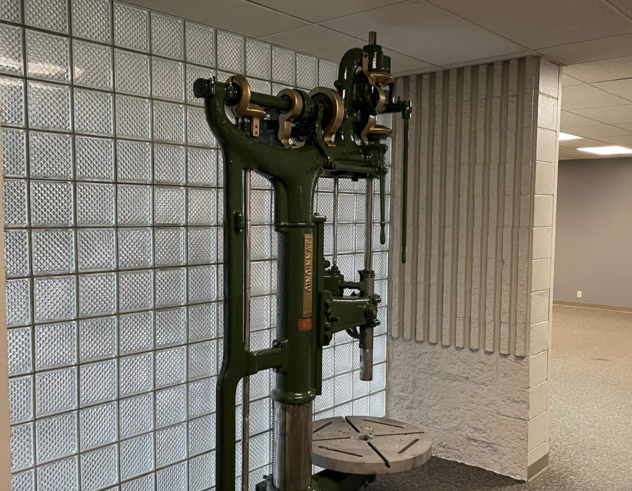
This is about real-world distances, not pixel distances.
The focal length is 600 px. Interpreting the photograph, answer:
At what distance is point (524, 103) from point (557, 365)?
3.39 metres

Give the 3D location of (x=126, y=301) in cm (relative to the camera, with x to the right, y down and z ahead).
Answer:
(-74, 22, 235)

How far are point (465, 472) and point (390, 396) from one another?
63 centimetres

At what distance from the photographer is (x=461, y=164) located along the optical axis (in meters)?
3.39

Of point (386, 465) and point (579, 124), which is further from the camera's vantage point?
point (579, 124)

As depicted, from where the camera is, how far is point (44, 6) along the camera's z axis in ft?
6.76

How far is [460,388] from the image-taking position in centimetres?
344

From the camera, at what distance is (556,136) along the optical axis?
10.8 feet

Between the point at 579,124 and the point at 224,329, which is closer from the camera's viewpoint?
the point at 224,329

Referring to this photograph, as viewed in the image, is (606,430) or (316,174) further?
(606,430)

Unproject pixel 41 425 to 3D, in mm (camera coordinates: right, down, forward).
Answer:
(-970, 636, 2129)

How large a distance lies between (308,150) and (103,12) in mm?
920

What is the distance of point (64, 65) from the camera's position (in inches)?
83.7

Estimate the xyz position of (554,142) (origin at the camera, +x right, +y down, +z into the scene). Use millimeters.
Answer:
(1300, -560, 3281)

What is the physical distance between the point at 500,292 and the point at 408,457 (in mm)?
1362

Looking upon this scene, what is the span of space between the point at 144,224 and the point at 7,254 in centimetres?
53

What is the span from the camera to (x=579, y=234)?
29.4ft

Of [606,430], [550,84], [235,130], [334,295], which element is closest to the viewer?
[235,130]

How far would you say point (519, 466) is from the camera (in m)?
3.24

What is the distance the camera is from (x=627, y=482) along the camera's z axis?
10.6 feet

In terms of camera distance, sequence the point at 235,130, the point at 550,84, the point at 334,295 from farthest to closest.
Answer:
the point at 550,84 > the point at 334,295 > the point at 235,130

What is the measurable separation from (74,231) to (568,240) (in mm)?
8306

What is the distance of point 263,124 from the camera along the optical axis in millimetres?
2217
